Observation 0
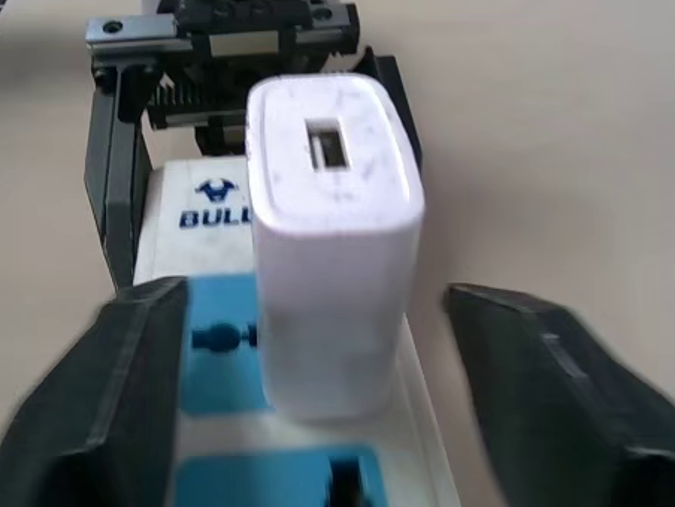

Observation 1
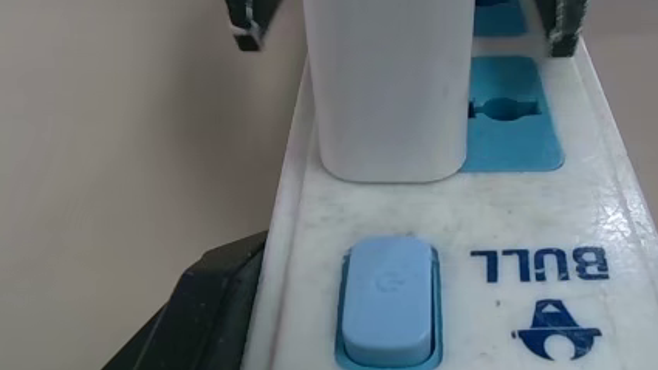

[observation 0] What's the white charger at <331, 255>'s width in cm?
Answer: 2 cm.
